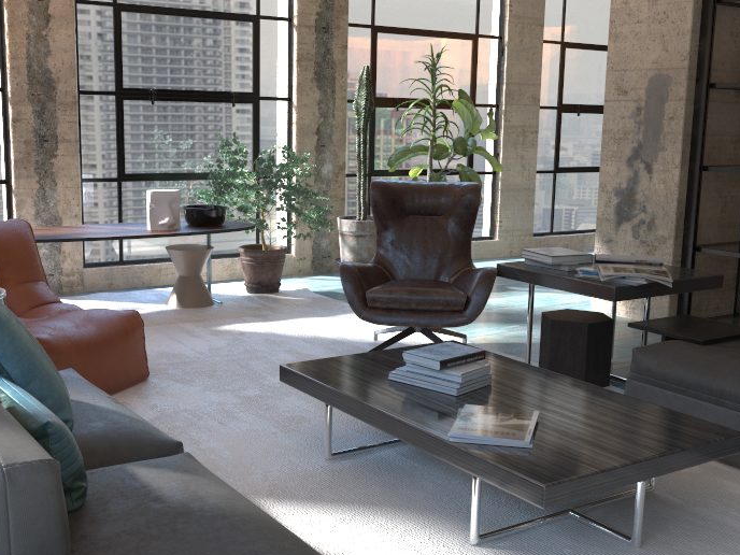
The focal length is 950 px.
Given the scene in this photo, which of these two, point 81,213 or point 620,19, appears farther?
point 81,213

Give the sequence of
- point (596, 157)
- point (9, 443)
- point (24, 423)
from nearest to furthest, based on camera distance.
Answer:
point (9, 443) → point (24, 423) → point (596, 157)

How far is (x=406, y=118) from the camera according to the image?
333 inches

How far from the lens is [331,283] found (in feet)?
24.9

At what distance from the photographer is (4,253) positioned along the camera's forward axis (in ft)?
15.0

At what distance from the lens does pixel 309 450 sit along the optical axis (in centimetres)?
373

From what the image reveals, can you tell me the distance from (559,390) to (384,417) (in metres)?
0.73

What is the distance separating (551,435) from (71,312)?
8.30 ft

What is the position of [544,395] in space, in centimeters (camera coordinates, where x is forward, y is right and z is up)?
(348, 64, -43)

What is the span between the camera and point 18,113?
6.52 m

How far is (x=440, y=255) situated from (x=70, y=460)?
3.50 metres

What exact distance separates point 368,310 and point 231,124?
10.3ft

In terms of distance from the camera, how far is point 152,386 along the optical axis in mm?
4567

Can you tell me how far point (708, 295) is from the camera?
6406 millimetres

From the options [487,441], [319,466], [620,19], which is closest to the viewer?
[487,441]

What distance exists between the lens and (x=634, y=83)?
629 cm

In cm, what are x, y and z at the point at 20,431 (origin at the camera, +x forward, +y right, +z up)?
(187, -69, -30)

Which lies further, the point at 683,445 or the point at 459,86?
the point at 459,86

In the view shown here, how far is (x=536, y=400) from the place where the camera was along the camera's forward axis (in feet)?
11.2

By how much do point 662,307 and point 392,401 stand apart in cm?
342

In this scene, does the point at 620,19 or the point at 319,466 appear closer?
the point at 319,466

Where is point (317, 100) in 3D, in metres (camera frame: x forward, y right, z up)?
(7.82, -0.43, 1.45)

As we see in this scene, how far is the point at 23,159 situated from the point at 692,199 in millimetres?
4479
